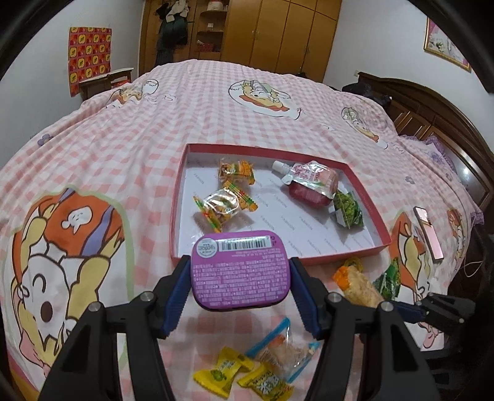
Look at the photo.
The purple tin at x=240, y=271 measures 5.6 cm across.
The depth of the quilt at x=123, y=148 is 27.4 cm.
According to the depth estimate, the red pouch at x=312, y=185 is 23.2 cm from the camera.
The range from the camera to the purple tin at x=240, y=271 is 10.0 cm.
